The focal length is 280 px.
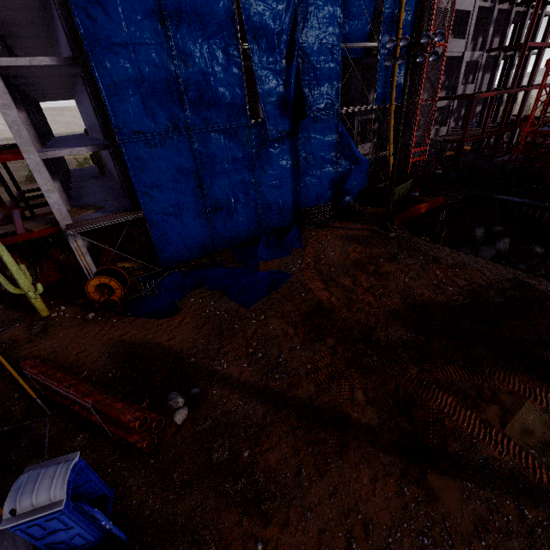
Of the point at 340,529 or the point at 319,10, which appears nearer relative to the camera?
the point at 340,529

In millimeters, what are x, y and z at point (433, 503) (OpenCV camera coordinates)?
(4043, 5818, 7012)

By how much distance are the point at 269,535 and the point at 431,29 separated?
106 feet

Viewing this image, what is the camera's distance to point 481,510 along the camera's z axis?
22.4ft

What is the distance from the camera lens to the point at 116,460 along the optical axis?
8.56 m

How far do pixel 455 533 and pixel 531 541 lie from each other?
1.59 metres

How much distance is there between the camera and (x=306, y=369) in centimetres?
1085

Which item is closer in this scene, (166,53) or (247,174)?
(166,53)

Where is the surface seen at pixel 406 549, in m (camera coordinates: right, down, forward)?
(3.04, 6.33, 6.34)

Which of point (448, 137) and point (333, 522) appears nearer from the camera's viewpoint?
point (333, 522)

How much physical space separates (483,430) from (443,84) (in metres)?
42.6

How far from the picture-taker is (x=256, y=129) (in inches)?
722

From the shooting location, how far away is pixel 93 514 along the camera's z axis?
239 inches

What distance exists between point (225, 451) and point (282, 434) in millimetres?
1813

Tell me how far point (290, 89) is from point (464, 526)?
21734 mm

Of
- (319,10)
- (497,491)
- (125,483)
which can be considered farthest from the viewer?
(319,10)

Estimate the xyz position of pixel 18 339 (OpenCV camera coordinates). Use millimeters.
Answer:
(-12797, 3194, 13719)

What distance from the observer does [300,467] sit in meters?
7.94

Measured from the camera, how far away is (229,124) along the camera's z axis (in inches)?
680

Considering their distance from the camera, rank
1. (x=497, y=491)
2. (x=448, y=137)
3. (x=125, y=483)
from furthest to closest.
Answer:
(x=448, y=137) → (x=125, y=483) → (x=497, y=491)

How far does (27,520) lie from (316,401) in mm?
7697

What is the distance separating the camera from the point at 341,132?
2208cm

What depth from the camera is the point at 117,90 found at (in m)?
13.7
